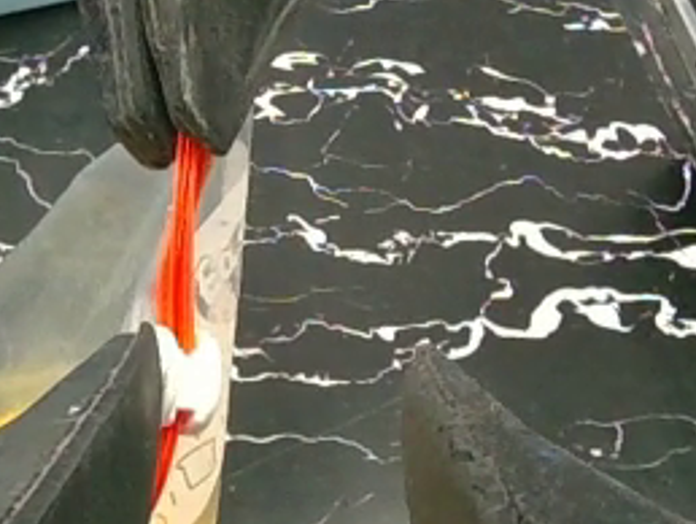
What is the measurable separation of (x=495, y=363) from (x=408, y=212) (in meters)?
0.084

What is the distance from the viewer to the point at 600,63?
0.573 metres

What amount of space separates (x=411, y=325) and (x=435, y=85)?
154mm

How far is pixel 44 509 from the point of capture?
0.087m

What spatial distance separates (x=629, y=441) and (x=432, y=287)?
3.95 inches

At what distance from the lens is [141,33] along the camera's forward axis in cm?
15.9

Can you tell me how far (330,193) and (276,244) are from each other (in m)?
0.041

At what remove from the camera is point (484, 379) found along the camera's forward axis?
427mm

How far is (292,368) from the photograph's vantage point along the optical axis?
414 mm

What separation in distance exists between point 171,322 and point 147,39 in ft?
0.145

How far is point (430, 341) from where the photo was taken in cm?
43.5

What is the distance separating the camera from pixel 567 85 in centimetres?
55.6

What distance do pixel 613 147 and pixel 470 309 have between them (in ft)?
0.453

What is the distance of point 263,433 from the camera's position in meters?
0.394

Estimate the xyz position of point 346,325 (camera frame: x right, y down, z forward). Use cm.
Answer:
(-0.1, 2.6, 43.3)

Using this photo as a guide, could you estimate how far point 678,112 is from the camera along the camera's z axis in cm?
55.8

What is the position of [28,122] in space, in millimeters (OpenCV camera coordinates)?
(-146, -63, 474)

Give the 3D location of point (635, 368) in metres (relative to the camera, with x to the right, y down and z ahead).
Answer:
(0.118, 0.044, 0.443)
